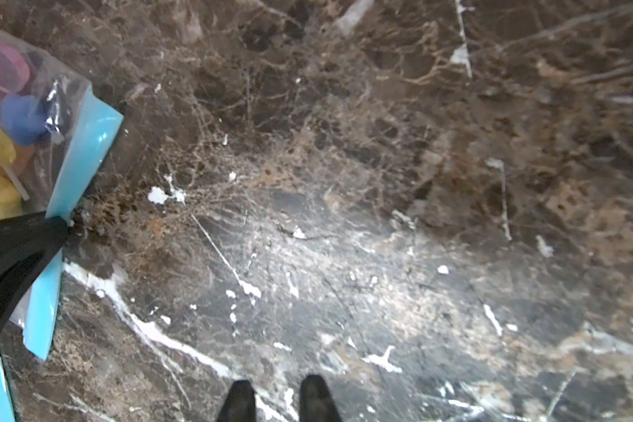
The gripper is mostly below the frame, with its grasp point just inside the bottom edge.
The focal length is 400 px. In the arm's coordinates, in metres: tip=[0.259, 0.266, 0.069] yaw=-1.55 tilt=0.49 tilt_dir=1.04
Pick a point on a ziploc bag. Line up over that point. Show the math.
Ziploc bag: at (16, 131)
Spot straight below the gripper: (345, 285)
Error right in the image ~ -0.163 m
Error up in the image ~ 0.045 m
Image right, in the arm's axes = (cos(yaw), sin(yaw)) = (cos(-1.55), sin(-1.55)) = (0.021, -1.000)
Image up, in the arm's axes = (-sin(yaw), cos(yaw)) = (1.000, 0.021)
Move = error right * image right + error up * image up = -0.163 * (0.021, -1.000) + 0.045 * (1.000, 0.021) = (0.042, 0.164) m
New position = tip + move = (0.259, 0.266) + (0.042, 0.164) = (0.301, 0.430) m
Length of the move = sqrt(0.042**2 + 0.164**2) = 0.169 m
Lined up already (within 0.02 m)? 0.169 >= 0.02, so no
